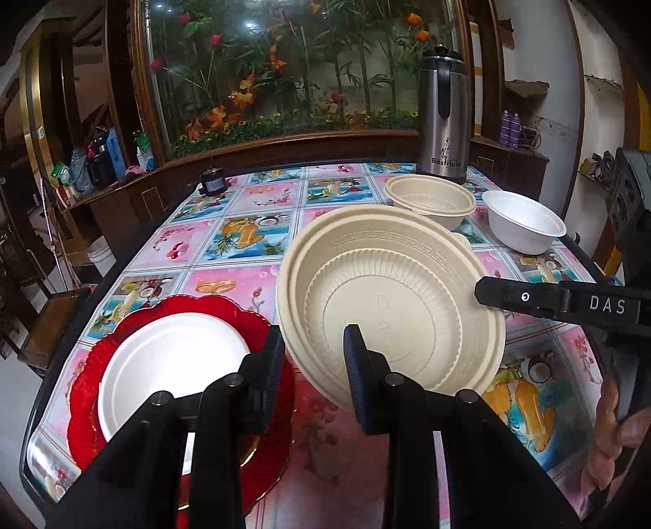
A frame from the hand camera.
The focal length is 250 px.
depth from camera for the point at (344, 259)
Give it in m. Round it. 0.17 metres
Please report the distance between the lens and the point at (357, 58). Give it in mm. 960 millimetres
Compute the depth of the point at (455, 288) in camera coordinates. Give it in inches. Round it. 6 inches
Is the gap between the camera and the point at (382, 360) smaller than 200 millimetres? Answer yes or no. yes
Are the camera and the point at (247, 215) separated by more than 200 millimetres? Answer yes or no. yes
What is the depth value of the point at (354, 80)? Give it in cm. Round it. 104 centimetres
